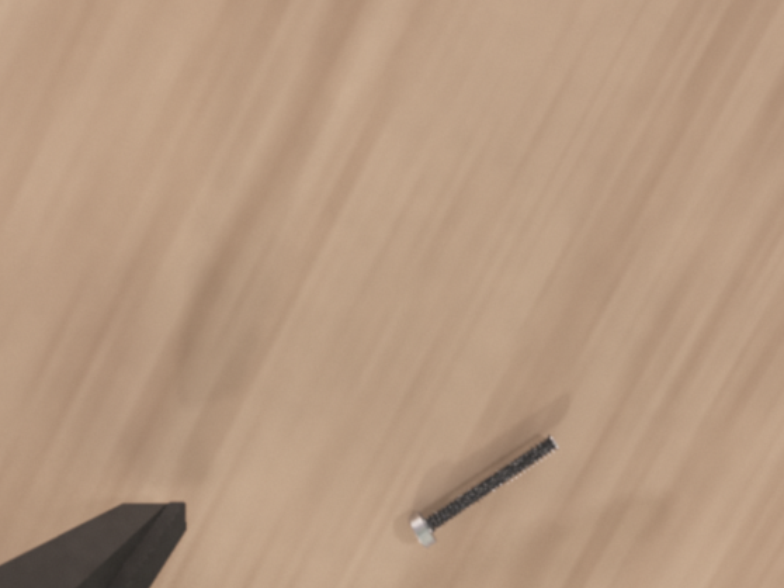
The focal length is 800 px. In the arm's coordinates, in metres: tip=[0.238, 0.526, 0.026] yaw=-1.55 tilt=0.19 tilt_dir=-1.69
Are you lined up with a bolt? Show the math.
Bolt: pixel (477, 493)
Spot straight below the gripper: (465, 466)
Offset right in the picture ≈ 0.001 m
Offset up in the picture ≈ -0.003 m
Picture right, in the arm's axes = (cos(yaw), sin(yaw)) = (cos(-1.55), sin(-1.55)) = (0.021, -1.000)
Picture up, in the arm's axes = (-sin(yaw), cos(yaw)) = (1.000, 0.021)
Move = offset right × picture right + offset up × picture up = 0.001 × (0.021, -1.000) + (-0.003) × (1.000, 0.021) = (-0.003, -0.001) m
New position = tip + move = (0.238, 0.526) + (-0.003, -0.001) = (0.235, 0.525) m
Length of the move = √((-0.003)² + (-0.001)²) = 0.003 m
Lined up (within 0.02 m)? 0.003 < 0.02, so yes
